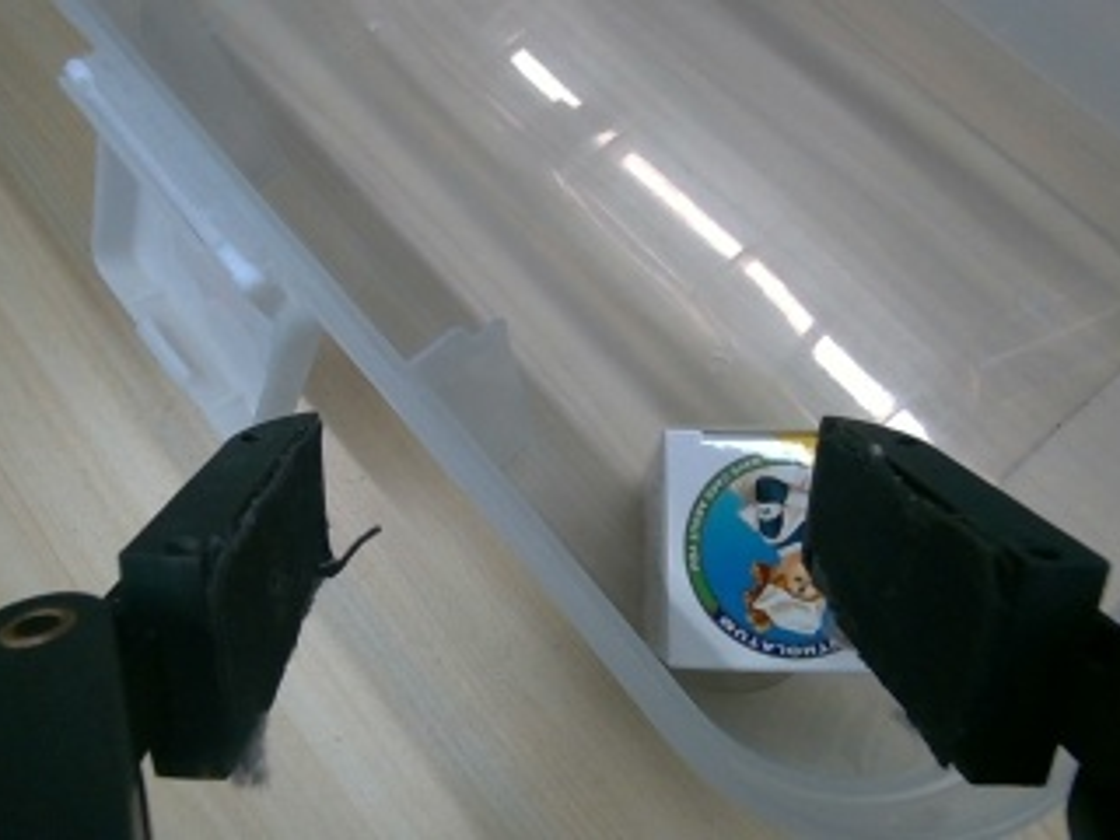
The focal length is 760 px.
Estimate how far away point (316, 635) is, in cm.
21.0
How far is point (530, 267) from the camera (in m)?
0.228
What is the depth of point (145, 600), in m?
0.067
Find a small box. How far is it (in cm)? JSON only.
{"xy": [740, 617], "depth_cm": 13.6}
